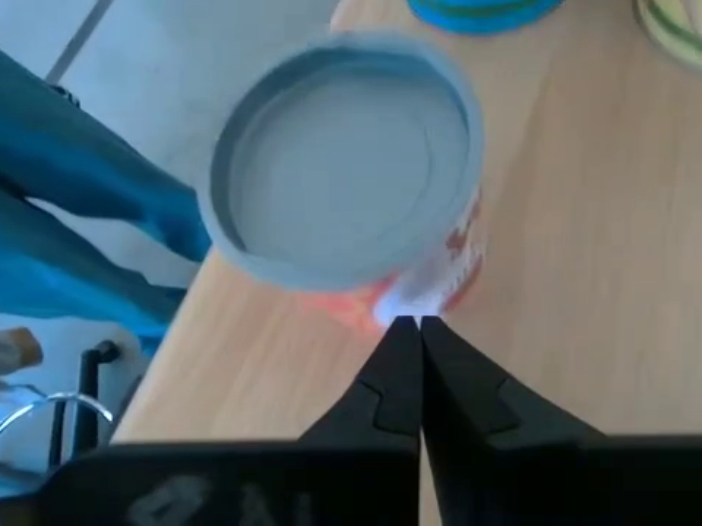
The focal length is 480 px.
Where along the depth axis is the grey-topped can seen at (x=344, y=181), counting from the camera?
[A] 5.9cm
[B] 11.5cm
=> B
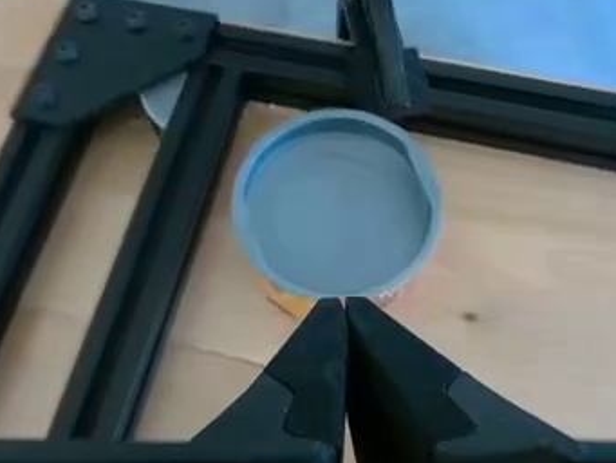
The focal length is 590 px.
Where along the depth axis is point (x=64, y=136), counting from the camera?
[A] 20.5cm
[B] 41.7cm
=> A
